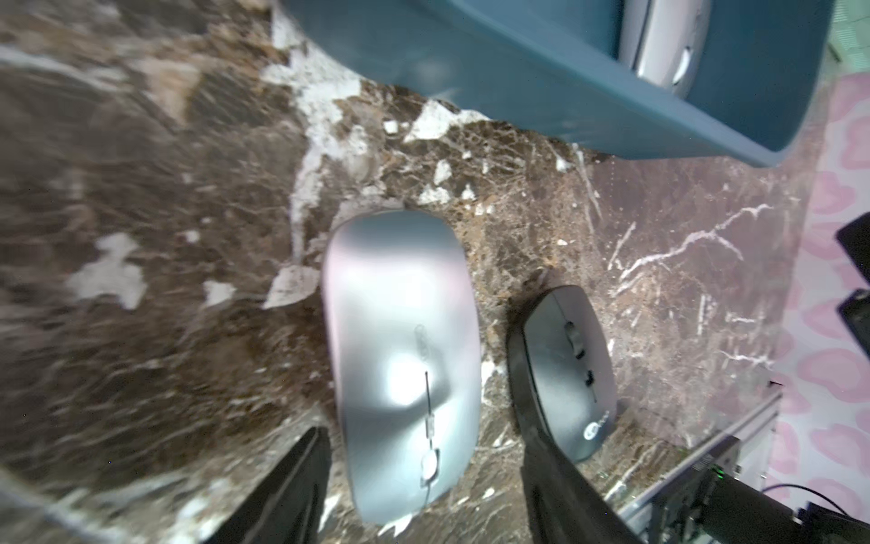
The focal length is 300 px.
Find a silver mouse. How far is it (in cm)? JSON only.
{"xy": [397, 291], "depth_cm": 10.0}
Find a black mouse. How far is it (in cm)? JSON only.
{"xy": [560, 369], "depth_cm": 14.6}
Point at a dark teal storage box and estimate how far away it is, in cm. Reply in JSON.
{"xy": [545, 51], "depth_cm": 6.0}
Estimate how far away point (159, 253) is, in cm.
8.5
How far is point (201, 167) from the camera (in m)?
0.087
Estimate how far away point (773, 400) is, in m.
0.454
